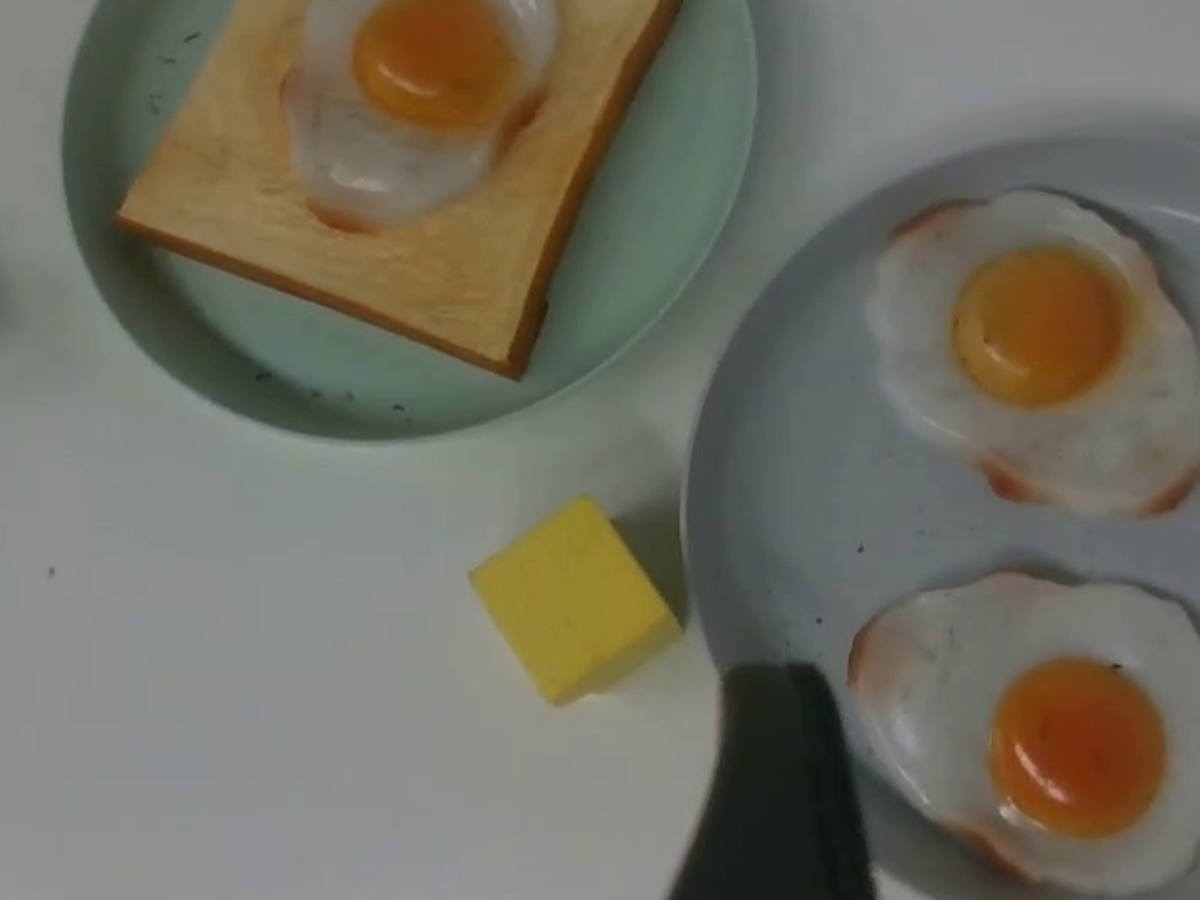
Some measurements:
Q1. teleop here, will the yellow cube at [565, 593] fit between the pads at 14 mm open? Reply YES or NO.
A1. NO.

